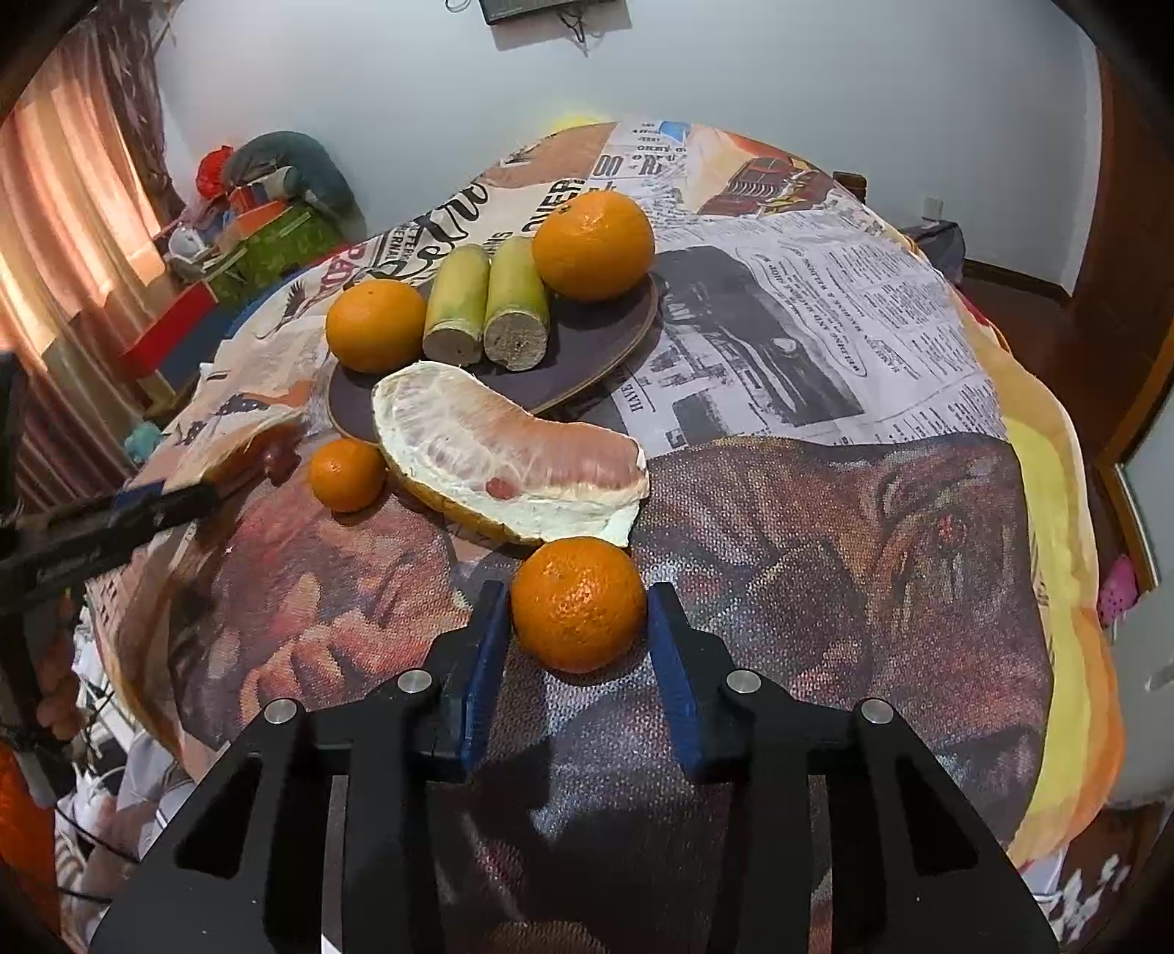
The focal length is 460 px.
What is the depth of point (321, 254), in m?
1.35
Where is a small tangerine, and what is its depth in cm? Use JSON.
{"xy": [578, 604], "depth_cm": 10.9}
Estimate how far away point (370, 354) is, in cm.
22.7
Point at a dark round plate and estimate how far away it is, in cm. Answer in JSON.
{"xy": [595, 353], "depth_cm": 21.1}
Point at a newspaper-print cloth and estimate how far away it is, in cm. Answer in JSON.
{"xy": [808, 309], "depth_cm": 21.8}
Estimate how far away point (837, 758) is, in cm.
5.9
